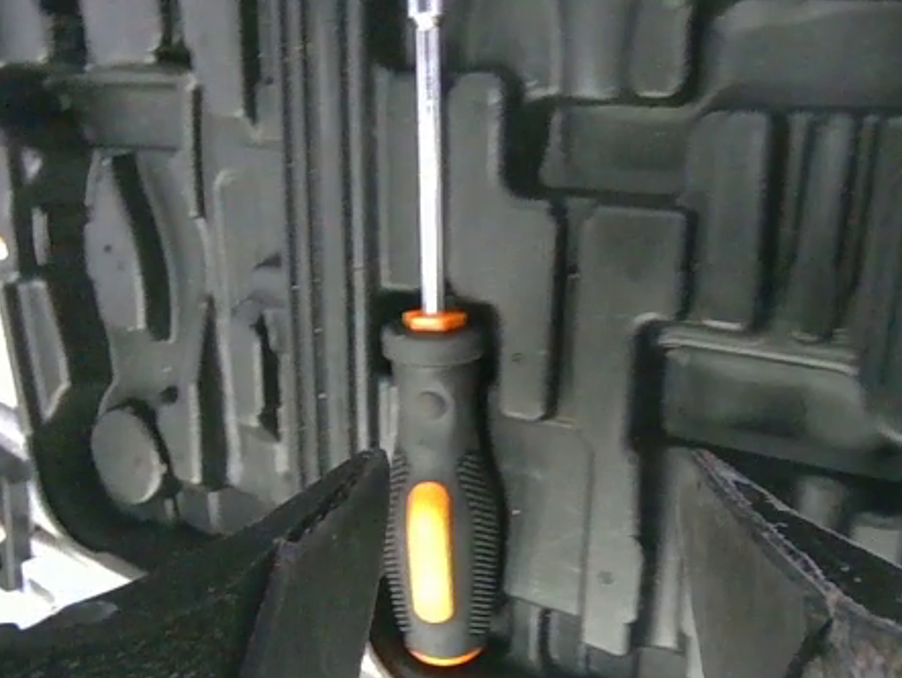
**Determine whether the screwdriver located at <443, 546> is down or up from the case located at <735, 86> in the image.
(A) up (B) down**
(B) down

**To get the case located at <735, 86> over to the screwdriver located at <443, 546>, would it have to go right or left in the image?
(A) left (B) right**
(A) left

